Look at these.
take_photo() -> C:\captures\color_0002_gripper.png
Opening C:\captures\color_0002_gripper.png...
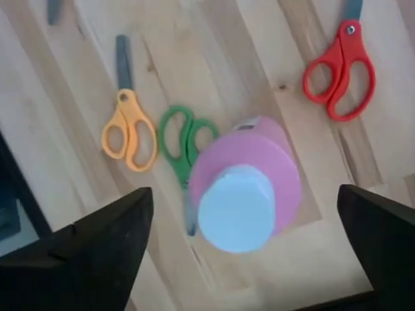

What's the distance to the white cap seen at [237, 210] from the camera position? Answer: 101 millimeters.
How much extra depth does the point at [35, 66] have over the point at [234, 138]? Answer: 168 millimeters.
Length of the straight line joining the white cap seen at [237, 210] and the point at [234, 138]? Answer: 34 millimeters.
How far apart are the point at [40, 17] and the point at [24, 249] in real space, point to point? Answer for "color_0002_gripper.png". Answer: 286 millimeters.
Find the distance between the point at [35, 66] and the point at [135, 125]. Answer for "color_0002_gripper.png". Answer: 119 millimeters.
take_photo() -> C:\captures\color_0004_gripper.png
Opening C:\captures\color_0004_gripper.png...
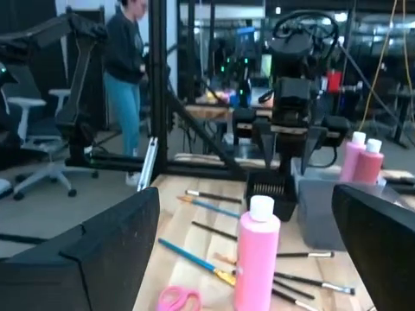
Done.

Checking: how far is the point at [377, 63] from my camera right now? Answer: 4315 millimeters.
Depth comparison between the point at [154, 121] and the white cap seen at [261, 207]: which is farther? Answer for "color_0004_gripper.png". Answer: The point at [154, 121].
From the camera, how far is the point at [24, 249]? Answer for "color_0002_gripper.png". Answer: 66 millimeters.
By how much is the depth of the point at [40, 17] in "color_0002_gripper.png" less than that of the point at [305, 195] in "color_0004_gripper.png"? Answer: 249 millimeters.
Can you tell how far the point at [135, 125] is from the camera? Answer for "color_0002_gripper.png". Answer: 272 millimeters.
